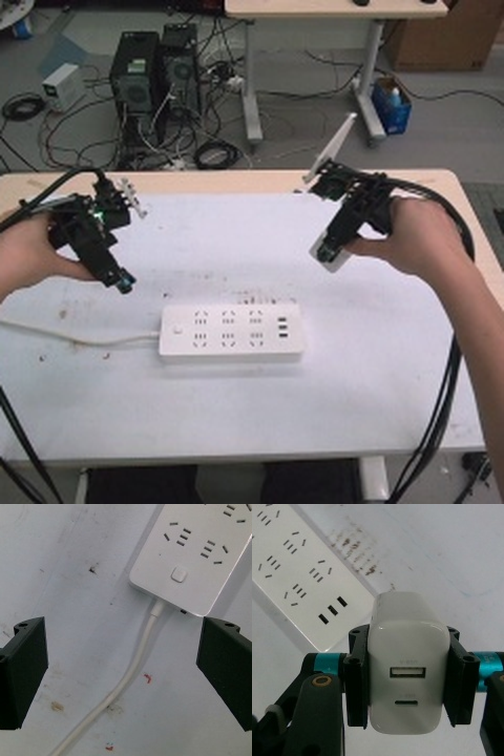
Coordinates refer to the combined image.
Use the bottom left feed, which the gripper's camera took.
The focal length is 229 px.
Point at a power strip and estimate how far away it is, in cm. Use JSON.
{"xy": [200, 551], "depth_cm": 21.2}
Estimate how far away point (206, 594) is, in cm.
21.5
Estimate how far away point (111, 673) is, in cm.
25.7
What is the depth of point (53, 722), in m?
0.268
